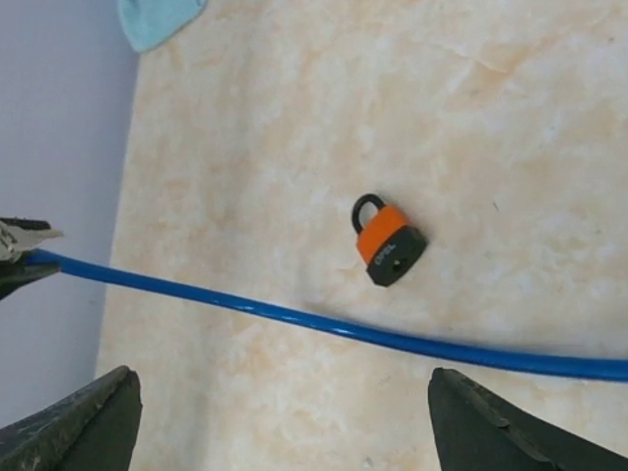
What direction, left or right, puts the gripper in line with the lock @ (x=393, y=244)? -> right
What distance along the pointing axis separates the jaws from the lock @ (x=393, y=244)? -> approx. 20.3 centimeters
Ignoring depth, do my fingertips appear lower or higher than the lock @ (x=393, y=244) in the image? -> lower
